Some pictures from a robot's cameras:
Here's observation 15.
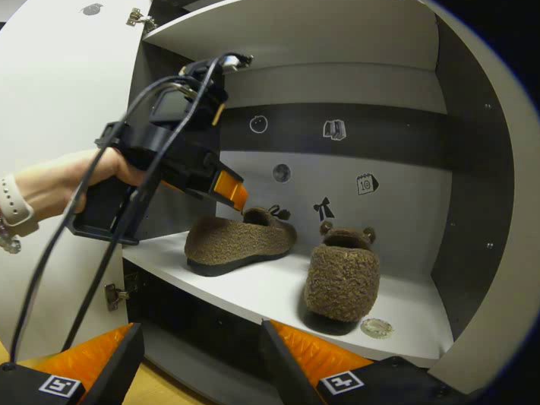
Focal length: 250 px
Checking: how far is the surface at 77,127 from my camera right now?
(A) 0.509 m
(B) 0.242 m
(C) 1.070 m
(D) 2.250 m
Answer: (B) 0.242 m
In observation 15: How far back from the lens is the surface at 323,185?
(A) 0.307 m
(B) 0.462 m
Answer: (B) 0.462 m
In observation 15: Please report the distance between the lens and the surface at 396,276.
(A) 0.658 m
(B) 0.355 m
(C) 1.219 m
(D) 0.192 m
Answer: (B) 0.355 m
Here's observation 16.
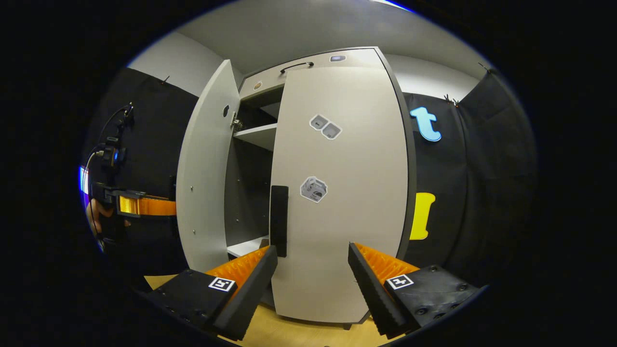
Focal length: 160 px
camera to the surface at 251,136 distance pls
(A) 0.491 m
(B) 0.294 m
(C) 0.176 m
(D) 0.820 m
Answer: (A) 0.491 m
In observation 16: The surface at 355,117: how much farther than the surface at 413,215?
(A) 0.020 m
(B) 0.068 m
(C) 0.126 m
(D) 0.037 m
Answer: (D) 0.037 m
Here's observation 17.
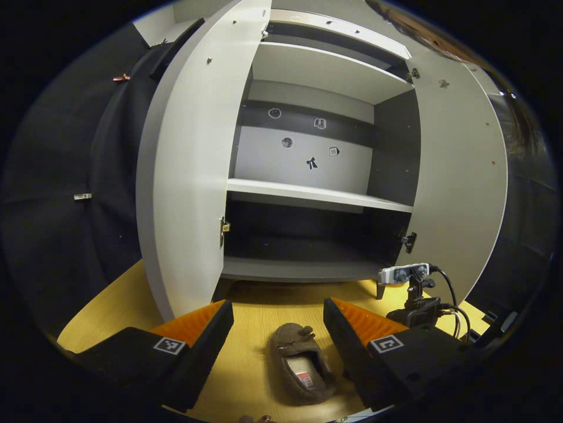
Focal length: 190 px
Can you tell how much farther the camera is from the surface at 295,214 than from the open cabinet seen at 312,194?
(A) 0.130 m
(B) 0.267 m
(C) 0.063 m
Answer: (B) 0.267 m
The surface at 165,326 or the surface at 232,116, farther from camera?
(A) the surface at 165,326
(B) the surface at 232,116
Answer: (B) the surface at 232,116
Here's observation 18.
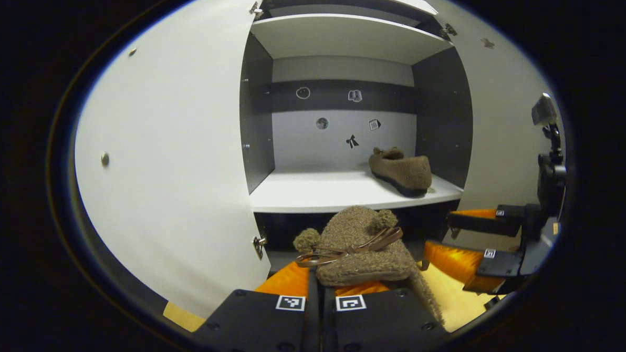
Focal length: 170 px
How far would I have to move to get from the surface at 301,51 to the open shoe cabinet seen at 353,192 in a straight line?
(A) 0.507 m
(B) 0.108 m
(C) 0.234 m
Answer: (A) 0.507 m
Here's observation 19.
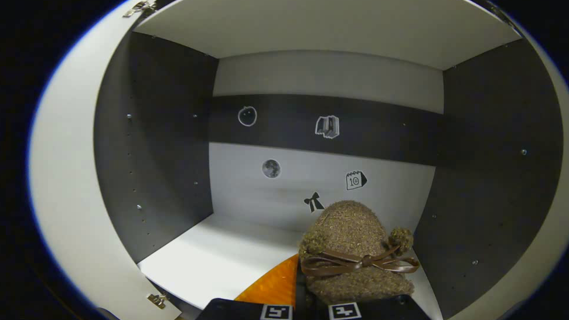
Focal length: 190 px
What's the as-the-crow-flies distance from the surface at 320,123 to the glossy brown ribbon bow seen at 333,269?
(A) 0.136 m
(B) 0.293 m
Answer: (B) 0.293 m
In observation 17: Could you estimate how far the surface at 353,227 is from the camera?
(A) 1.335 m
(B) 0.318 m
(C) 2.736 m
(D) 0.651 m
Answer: (D) 0.651 m
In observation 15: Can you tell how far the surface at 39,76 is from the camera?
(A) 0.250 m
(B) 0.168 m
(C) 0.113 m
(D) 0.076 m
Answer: (B) 0.168 m
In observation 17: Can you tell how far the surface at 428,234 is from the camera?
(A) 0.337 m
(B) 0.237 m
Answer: (A) 0.337 m
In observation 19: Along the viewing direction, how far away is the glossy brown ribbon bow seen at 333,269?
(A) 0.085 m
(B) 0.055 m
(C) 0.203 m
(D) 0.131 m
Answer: (A) 0.085 m
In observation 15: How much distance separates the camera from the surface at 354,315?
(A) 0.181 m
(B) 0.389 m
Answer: (A) 0.181 m
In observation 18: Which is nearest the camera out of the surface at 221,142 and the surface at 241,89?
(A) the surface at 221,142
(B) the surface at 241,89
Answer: (A) the surface at 221,142
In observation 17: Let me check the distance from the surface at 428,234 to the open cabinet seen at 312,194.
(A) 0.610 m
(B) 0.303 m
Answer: (B) 0.303 m
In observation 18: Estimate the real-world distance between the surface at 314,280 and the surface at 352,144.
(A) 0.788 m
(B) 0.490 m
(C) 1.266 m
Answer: (B) 0.490 m
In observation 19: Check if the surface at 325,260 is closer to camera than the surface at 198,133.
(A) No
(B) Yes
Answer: (B) Yes
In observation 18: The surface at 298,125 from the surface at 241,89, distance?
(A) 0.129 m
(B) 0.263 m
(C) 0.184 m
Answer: (B) 0.263 m
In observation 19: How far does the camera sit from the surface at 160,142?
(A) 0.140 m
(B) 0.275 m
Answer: (B) 0.275 m
